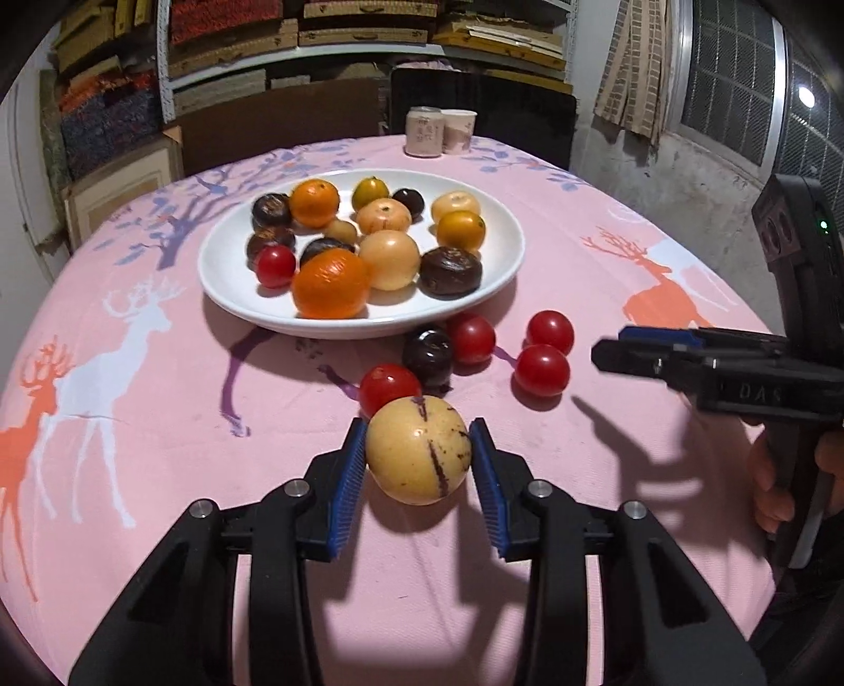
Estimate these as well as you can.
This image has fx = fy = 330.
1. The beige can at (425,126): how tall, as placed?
8.2 cm
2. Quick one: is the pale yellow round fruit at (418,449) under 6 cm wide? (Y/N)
Y
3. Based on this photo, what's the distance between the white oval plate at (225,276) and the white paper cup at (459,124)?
48.7 cm
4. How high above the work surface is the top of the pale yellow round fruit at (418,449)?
4.7 cm
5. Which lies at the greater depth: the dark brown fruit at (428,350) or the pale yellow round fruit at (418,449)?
The dark brown fruit
